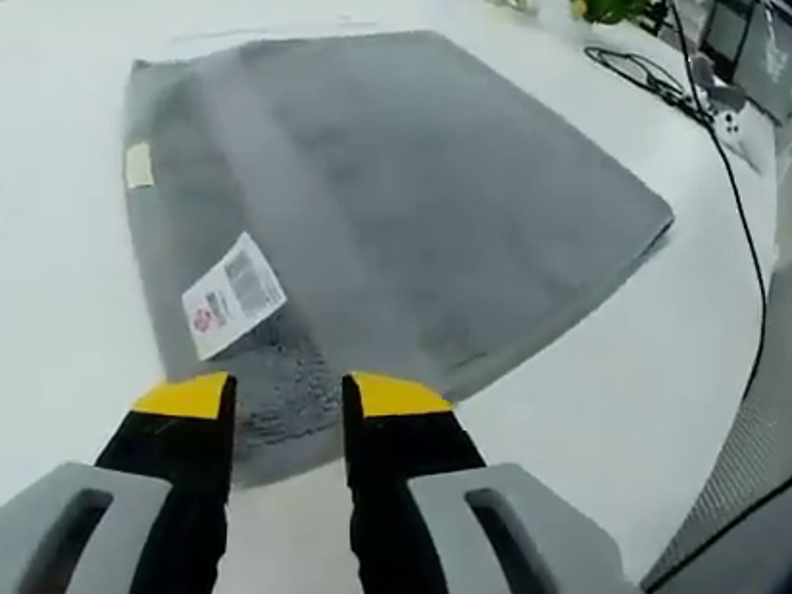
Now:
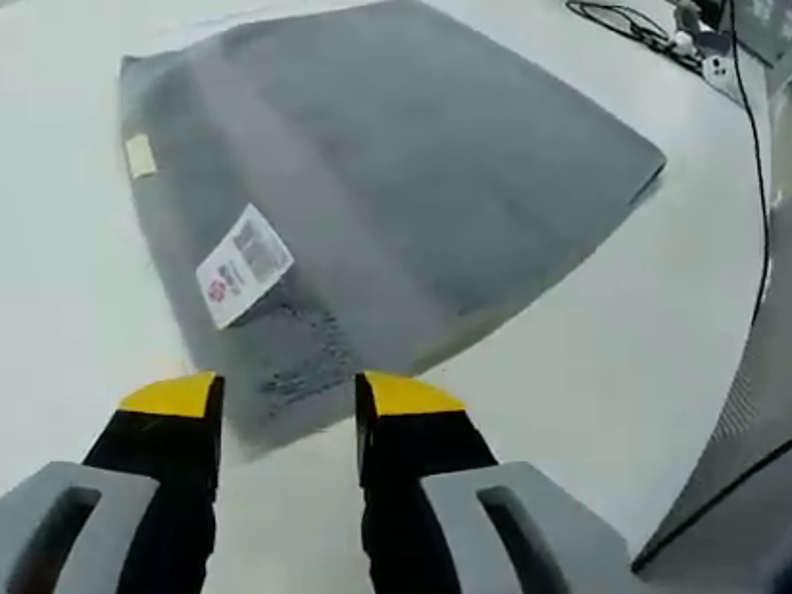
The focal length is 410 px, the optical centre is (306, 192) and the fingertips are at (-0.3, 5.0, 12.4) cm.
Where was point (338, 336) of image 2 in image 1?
[325, 381]
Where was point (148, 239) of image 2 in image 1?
[138, 255]
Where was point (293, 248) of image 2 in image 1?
[285, 284]
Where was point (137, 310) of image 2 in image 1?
[119, 329]
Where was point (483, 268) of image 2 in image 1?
[484, 316]
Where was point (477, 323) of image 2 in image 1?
[474, 374]
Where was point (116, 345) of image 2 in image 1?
[94, 362]
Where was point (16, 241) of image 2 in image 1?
[4, 238]
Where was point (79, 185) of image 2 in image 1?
[74, 189]
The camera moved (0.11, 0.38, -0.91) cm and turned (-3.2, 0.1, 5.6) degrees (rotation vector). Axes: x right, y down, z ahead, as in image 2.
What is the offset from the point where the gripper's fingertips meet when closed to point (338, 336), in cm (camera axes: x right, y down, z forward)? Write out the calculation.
In image 1: (325, 381)
Lens distortion: too large to triangulate
Depth ≈ 16.2 cm
Right of the camera ≈ 1.3 cm
Down from the camera ≈ 6.0 cm
From the fingertips = (right, down, depth) - fingertips = (1.3, 6.0, 16.2) - (-0.3, 5.0, 12.4) = (1.6, 1.0, 3.8) cm
Would closing now pinch that exact spot? no
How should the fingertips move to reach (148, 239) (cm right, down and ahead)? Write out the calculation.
In image 1: (138, 255)
Lens distortion: small
Corrected for the turn = (138, 255) rotated by (3.2, -0.1, -5.6) degrees = (144, 248)
Shift in y = 248 - 239 = 9 px, too small to triangulate
Depth ≈ 20.0 cm
Right of the camera ≈ -8.2 cm
Down from the camera ≈ 2.4 cm
From the fingertips = (right, down, depth) - fingertips = (-8.2, 2.4, 20.0) - (-0.3, 5.0, 12.4) = (-7.9, -2.6, 7.6) cm
Would closing now pinch that exact spot? no
